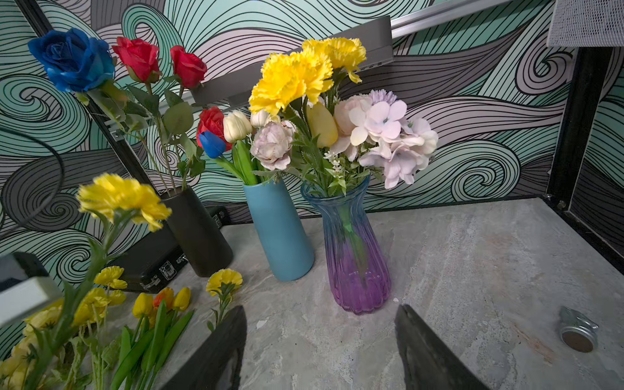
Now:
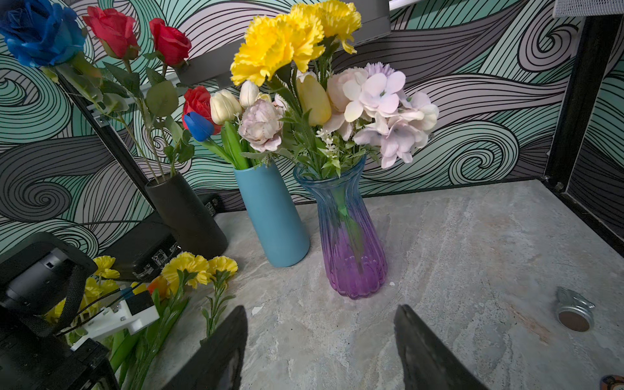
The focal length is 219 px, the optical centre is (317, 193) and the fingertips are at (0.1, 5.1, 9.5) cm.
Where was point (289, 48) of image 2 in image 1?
[302, 84]
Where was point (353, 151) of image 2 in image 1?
[358, 171]
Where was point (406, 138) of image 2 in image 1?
[408, 161]
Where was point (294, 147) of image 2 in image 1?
[302, 165]
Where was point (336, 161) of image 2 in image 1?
[342, 180]
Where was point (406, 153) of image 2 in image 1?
[407, 175]
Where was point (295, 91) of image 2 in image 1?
[305, 118]
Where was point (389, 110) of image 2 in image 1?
[391, 136]
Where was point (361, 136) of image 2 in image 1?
[365, 158]
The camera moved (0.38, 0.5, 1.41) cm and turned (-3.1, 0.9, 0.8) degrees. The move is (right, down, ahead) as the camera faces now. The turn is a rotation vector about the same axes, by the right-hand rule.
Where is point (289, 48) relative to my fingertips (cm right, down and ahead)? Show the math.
Same point in image 1: (302, 84)
Lens distortion: small
With the camera's turn undone = (302, 84) rotated by (3.1, -0.9, -0.8) degrees = (296, 69)
Parallax in y = 69 - 48 = 21 px
Pixels from centre = 69 - 193 = -124 px
Depth = (focal length · move down - pixels from centre · move ahead) / parallax = (219 · 0.5 - (-124) · 1.41) / 21 = (109.5 - (-174.84)) / 21 = 284.34 / 21 = 13.5 cm
Right of the camera ≈ -1.8 cm
Down from the camera ≈ -8.3 cm
From the fingertips = (right, down, depth) - fingertips = (-1.8, -8.3, 13.5) - (0.1, 5.1, 9.5) = (-1.9, -13.4, 4.0) cm
If I closed now, would that point be between the fingertips? no
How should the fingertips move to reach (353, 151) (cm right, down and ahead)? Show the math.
Same point in image 1: (358, 171)
Lens distortion: small
With the camera's turn undone = (358, 171) rotated by (3.1, -0.9, -0.8) degrees = (354, 158)
Parallax in y = 158 - 151 = 7 px, too small to triangulate
Depth by eye ≈ 24.8 cm
Right of the camera ≈ 4.1 cm
Down from the camera ≈ -4.4 cm
From the fingertips = (right, down, depth) - fingertips = (4.1, -4.4, 24.8) - (0.1, 5.1, 9.5) = (4.0, -9.5, 15.3) cm
If I closed now, would that point be between the fingertips? no
